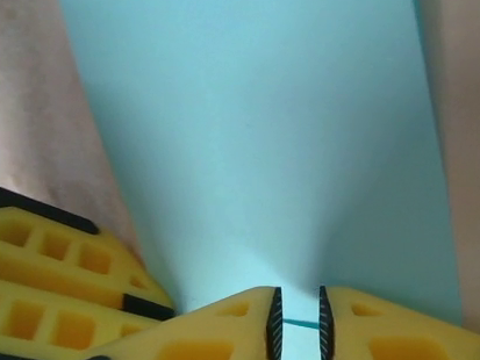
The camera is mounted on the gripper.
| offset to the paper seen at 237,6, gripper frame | left by 0.013 m, up by 0.056 m, forward by 0.028 m |
